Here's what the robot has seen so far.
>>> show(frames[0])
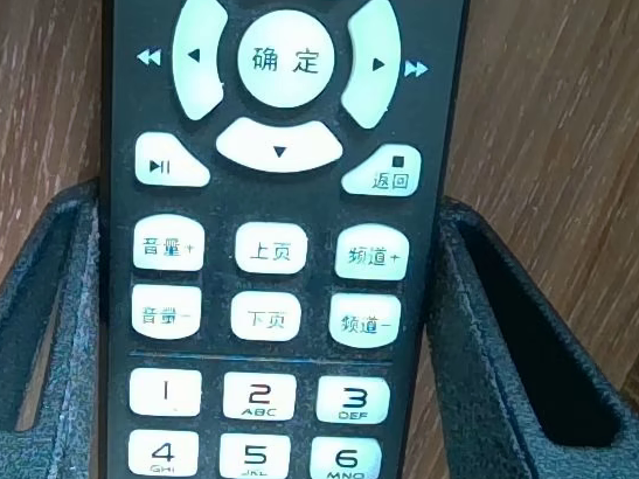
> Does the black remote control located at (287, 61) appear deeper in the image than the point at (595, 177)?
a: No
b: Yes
a
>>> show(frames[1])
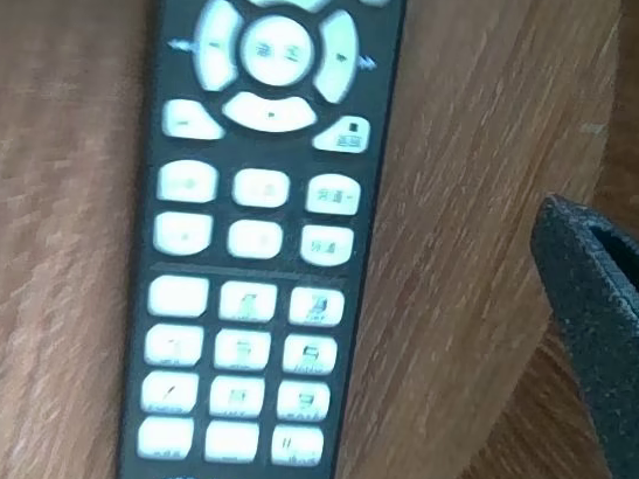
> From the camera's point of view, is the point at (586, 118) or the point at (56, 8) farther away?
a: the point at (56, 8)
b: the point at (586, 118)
b
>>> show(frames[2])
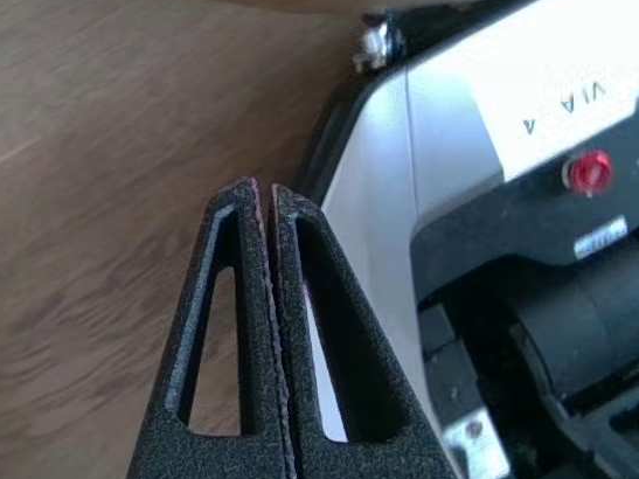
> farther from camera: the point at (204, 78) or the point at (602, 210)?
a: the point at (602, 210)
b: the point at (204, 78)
b
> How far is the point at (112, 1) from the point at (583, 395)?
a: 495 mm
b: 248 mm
a
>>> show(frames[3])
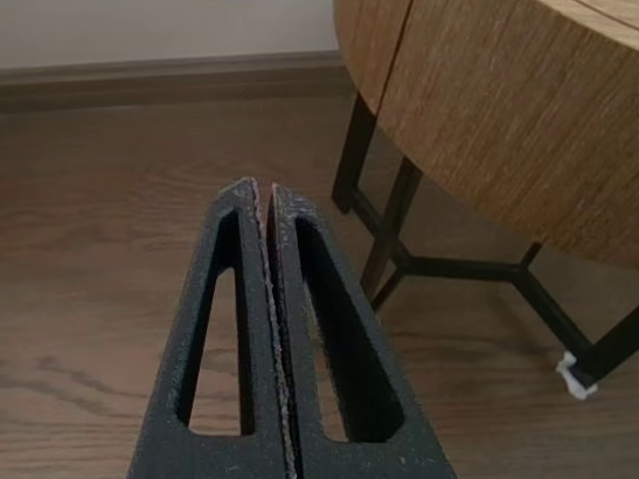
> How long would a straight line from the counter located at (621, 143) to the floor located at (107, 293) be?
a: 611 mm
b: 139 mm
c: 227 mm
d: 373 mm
a
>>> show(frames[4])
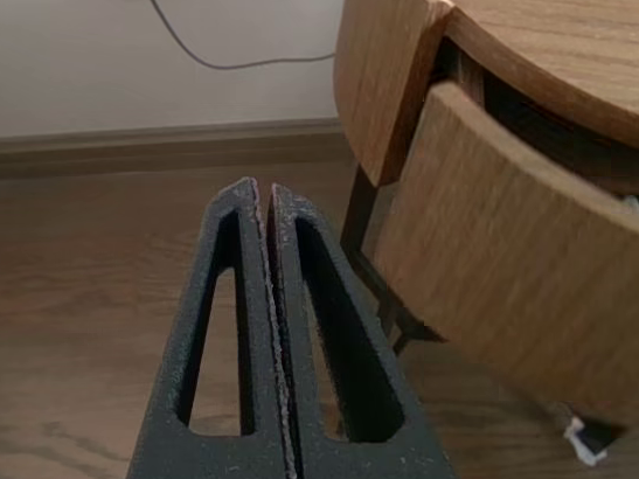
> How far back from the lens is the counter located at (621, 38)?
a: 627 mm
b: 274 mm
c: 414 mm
c
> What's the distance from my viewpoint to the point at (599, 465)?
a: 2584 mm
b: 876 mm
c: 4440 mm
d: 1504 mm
b
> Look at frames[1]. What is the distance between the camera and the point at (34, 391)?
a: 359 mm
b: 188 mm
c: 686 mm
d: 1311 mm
b
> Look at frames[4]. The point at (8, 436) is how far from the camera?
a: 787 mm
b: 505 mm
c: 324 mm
a
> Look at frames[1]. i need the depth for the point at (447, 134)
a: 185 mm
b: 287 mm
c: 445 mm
a
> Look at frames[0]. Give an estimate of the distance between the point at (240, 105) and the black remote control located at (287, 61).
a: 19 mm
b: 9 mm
b
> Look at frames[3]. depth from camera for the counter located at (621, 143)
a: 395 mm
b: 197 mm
a
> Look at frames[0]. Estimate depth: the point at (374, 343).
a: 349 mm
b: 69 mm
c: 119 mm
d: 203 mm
c
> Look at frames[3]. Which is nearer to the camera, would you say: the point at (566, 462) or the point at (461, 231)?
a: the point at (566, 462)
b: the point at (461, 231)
a
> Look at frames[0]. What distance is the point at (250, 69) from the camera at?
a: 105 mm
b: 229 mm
a
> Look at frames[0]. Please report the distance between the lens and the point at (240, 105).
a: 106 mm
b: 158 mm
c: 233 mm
a
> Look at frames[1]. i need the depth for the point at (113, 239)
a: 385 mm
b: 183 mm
b
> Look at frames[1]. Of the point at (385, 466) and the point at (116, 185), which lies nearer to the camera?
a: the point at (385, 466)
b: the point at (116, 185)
b
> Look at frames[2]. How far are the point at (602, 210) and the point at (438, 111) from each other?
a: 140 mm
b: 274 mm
a
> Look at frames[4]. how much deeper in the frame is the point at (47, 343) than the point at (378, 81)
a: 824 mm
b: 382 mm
b
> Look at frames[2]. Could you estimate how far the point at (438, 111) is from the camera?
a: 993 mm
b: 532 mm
b
